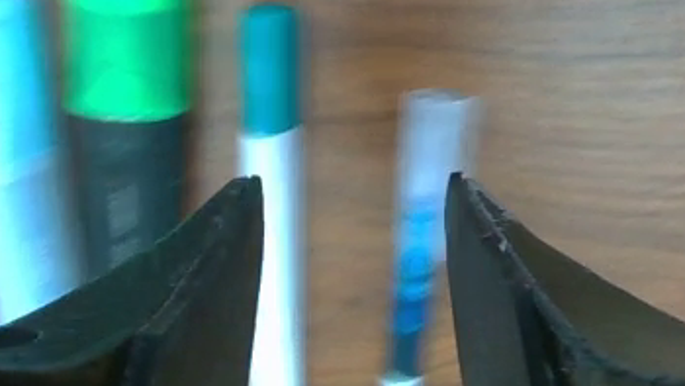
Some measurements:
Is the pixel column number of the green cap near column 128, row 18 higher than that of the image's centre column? no
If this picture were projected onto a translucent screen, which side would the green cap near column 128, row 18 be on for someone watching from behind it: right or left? right
